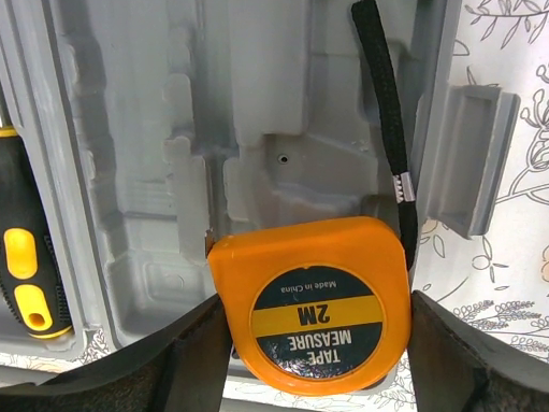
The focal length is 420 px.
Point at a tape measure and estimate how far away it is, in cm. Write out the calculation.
Location: (315, 293)
Edges: (229, 323), (408, 295)
Apparent size = √((408 - 229)² + (323 - 295)²) = 181 px
Real size ≈ 5.6 cm
Depth = focal length × real size / apparent size = 420 × 5.6 / 181 = 13.0 cm
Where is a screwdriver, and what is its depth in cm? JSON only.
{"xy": [29, 279], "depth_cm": 16.1}
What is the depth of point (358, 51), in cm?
13.0
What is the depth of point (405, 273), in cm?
12.6
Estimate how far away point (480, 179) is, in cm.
11.6
